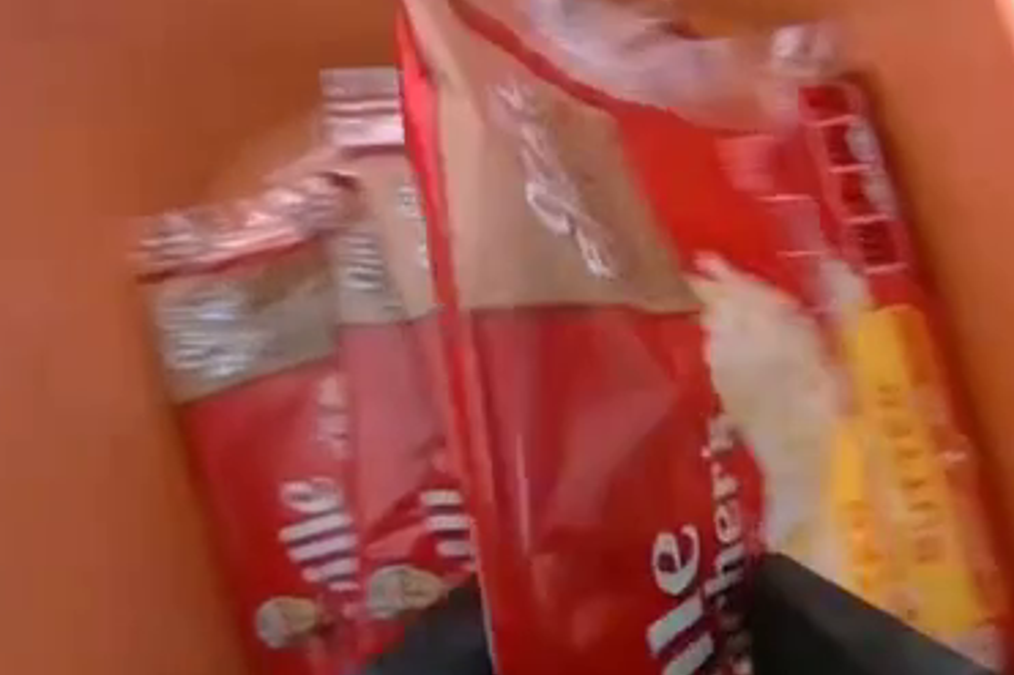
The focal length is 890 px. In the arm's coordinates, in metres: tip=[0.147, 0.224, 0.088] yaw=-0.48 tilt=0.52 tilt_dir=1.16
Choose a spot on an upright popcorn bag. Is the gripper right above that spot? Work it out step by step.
Upright popcorn bag: at (627, 474)
Going straight down, the gripper lands at: (646, 608)
Gap right in the picture ≈ -0.003 m
Gap up in the picture ≈ 0.014 m
Picture right, in the arm's axes = (cos(yaw), sin(yaw)) = (cos(-0.48), sin(-0.48)) = (0.887, -0.462)
Picture up, in the arm's axes = (-sin(yaw), cos(yaw)) = (0.462, 0.887)
Move = gap right · picture right + gap up · picture up = -0.003 · (0.887, -0.462) + 0.014 · (0.462, 0.887) = (0.004, 0.014) m
Goal = tip + move = (0.147, 0.224) + (0.004, 0.014) = (0.151, 0.238) m
Distance to move = √(0.004² + 0.014²) = 0.015 m
Lined up (within 0.02 m)? 0.015 < 0.02, so yes
